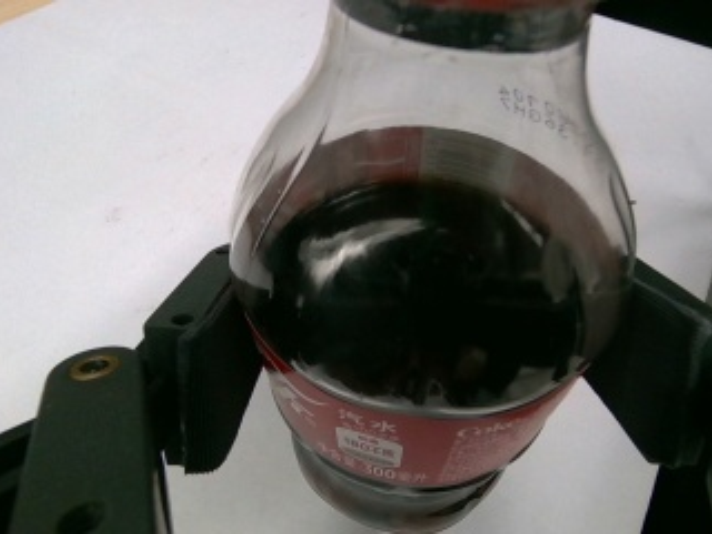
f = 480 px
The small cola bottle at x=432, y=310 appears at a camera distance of 7 cm.
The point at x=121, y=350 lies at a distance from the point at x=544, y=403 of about 7 cm.
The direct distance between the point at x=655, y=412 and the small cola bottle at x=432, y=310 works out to 5 cm.
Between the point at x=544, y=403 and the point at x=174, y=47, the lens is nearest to the point at x=544, y=403.
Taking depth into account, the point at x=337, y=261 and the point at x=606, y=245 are 4 cm apart.
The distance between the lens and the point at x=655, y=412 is 8 cm.
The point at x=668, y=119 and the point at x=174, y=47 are 35 cm apart.
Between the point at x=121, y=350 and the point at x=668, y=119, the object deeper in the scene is the point at x=668, y=119.
